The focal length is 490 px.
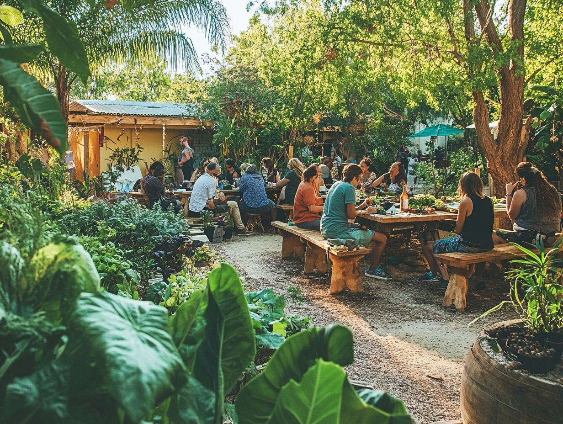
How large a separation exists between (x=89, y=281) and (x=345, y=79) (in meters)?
10.5

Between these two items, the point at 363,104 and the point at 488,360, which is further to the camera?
the point at 363,104

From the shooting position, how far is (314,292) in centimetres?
627

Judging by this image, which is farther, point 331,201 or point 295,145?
point 295,145

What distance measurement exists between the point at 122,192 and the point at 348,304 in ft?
22.1

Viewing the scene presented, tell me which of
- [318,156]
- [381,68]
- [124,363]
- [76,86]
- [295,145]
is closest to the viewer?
[124,363]

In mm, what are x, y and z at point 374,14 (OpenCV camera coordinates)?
(1787, -3779, 9320)

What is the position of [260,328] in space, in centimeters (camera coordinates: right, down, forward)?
(-11, 63, 262)

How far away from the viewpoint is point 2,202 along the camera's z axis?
342 cm

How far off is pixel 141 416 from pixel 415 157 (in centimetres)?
2367

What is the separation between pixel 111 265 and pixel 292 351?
2.24m

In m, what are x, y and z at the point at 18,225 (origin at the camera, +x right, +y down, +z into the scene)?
(-0.62, 0.03, 1.15)

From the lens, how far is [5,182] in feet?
17.6

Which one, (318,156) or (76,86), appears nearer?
(318,156)

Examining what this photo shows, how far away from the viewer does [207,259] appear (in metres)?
6.05

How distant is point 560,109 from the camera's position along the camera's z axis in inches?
424

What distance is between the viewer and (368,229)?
7.02m

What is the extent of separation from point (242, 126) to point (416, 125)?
17668mm

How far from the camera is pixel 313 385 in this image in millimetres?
1027

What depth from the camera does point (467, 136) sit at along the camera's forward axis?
20.4 metres

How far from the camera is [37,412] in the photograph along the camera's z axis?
34.4 inches

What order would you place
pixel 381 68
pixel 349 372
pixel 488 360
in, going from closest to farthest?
pixel 488 360 < pixel 349 372 < pixel 381 68

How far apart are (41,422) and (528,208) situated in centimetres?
622
